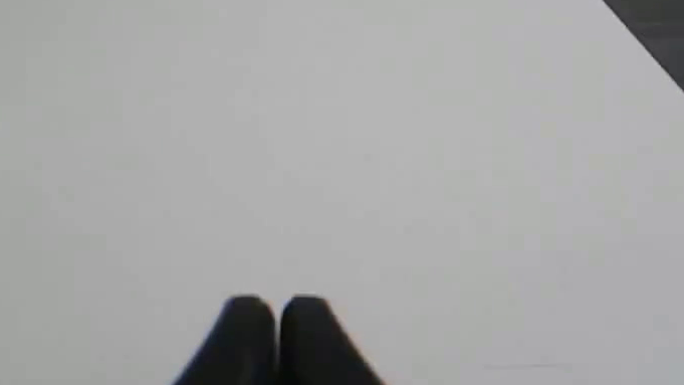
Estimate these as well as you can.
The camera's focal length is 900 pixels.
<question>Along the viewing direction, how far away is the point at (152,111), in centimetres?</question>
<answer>51.5 cm</answer>
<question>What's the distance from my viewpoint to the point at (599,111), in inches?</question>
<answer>22.7 in</answer>
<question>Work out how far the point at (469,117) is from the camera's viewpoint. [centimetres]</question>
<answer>55.3 cm</answer>
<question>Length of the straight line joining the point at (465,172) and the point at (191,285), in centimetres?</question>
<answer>17.8 cm</answer>
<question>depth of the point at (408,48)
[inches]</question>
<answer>24.6 in</answer>
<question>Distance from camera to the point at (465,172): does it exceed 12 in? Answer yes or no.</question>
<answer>yes</answer>
